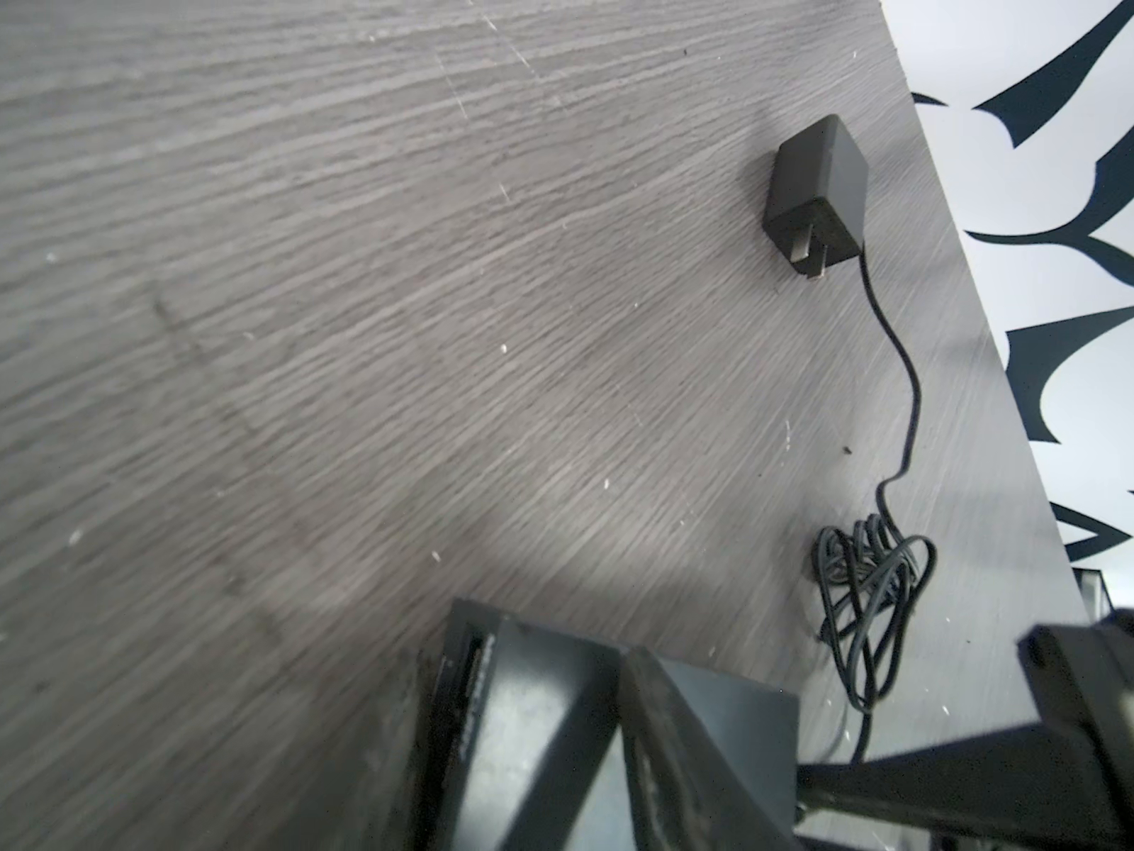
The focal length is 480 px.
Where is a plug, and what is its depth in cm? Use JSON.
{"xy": [814, 205], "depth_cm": 19.1}
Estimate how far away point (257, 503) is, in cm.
8.8
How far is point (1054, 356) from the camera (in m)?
0.43
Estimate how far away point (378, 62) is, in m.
0.12
